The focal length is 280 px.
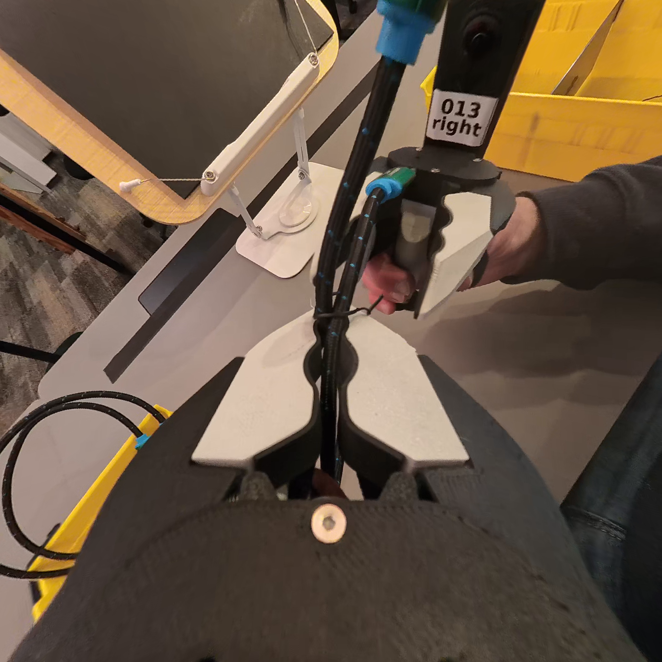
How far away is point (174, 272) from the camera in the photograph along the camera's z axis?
21.87 inches

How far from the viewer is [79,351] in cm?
56.5

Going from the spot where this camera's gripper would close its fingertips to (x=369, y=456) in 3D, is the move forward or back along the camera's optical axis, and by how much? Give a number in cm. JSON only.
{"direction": "back", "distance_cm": 7.5}

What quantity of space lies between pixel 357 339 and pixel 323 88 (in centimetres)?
75.5

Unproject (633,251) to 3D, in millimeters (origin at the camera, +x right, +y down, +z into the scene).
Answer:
(248, -65, 228)

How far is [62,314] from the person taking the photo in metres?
1.910

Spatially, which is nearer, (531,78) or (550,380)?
(550,380)

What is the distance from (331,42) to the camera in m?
0.352

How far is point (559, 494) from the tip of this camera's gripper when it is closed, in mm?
280

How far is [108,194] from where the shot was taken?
2377mm

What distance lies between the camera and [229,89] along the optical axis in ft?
1.037

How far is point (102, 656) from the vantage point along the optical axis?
0.036 m

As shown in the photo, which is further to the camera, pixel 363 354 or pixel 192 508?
pixel 363 354

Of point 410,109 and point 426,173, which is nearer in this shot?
point 426,173

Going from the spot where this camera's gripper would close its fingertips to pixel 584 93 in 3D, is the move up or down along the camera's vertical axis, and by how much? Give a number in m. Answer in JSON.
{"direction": "up", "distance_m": 0.325}

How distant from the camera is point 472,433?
6.9 centimetres

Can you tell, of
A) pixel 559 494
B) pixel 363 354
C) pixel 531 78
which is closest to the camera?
pixel 363 354

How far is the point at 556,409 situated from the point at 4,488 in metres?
0.557

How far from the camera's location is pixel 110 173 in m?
0.296

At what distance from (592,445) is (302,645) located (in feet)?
1.090

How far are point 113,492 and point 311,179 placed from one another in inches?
21.93

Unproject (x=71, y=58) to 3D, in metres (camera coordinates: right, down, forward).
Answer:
(-0.258, -0.271, 0.276)

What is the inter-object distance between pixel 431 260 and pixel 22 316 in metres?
3.080

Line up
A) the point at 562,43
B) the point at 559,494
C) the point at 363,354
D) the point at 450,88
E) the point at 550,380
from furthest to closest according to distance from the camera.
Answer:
the point at 562,43, the point at 550,380, the point at 559,494, the point at 450,88, the point at 363,354

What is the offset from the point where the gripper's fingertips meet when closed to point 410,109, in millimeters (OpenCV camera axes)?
(143, -390, 361)

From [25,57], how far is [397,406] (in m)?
0.462

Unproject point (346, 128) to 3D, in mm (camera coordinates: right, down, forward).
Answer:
(30, -398, 545)
